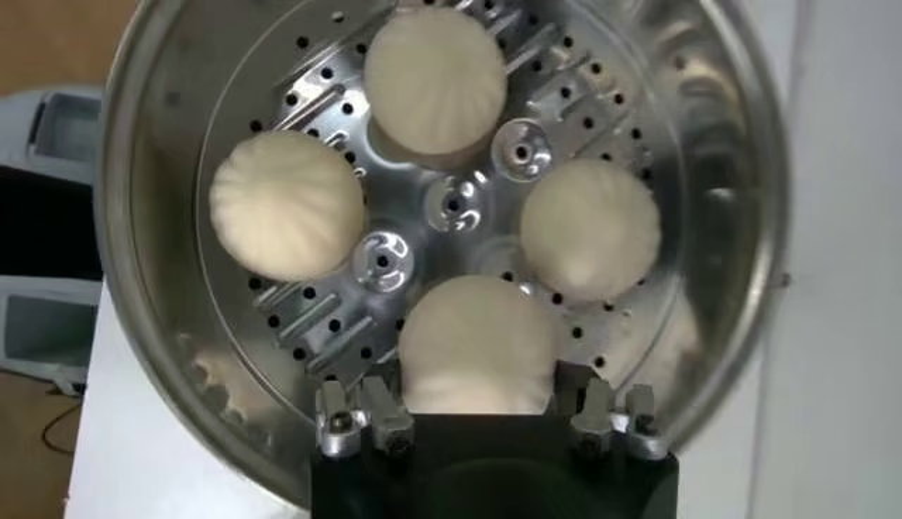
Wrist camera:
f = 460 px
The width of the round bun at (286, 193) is 3 inches.
